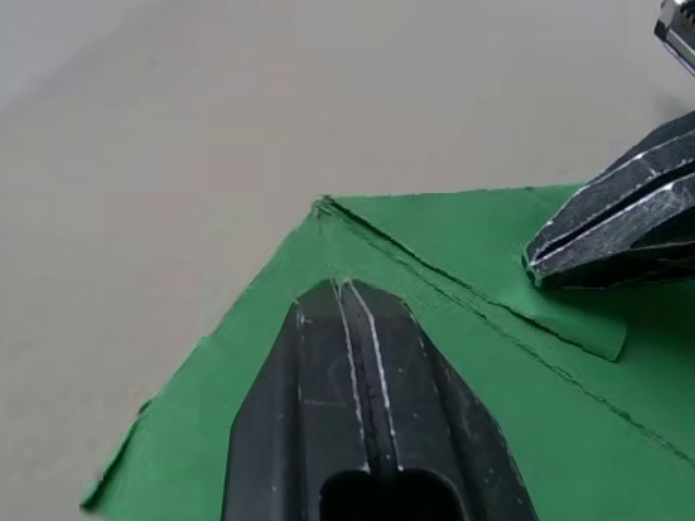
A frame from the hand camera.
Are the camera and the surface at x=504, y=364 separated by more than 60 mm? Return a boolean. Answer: true
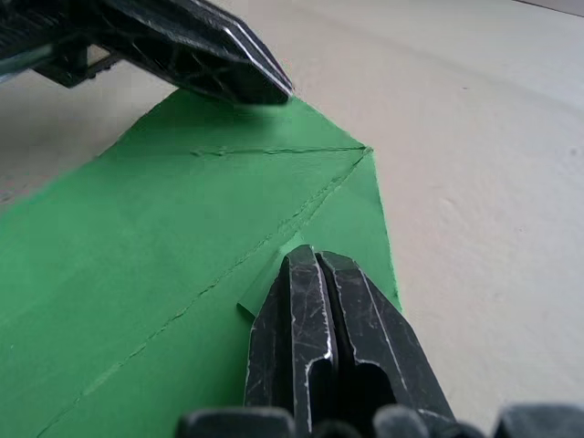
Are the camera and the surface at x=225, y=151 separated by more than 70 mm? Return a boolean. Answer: true
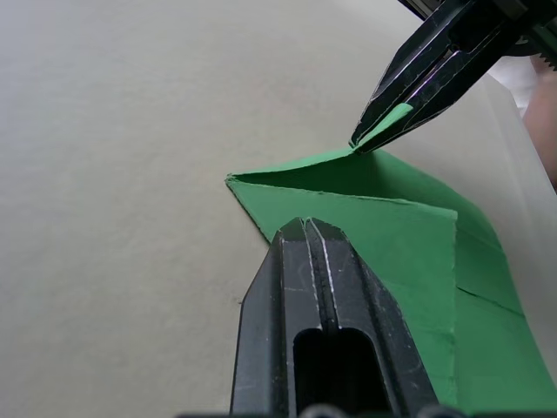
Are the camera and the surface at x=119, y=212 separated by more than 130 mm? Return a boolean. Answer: false
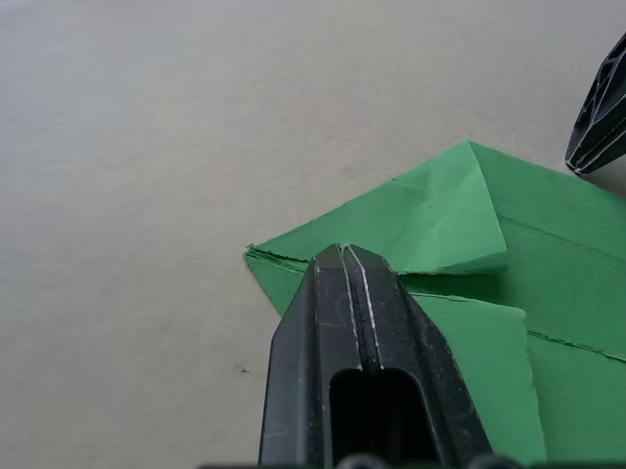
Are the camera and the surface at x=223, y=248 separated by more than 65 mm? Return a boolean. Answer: true
